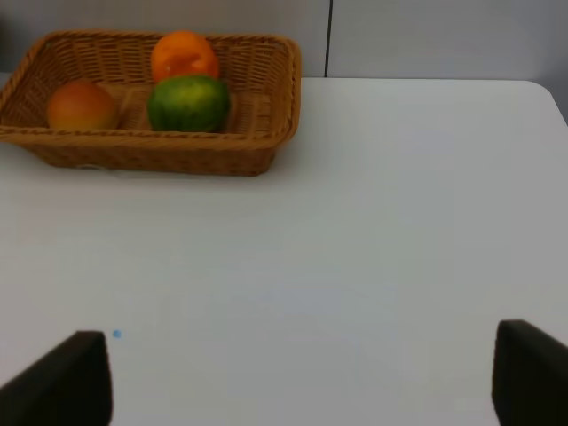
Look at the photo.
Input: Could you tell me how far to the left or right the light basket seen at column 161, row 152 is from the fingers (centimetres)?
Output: 11.9 cm to the left.
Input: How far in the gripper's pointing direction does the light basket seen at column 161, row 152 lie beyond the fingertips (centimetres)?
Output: 39.1 cm.
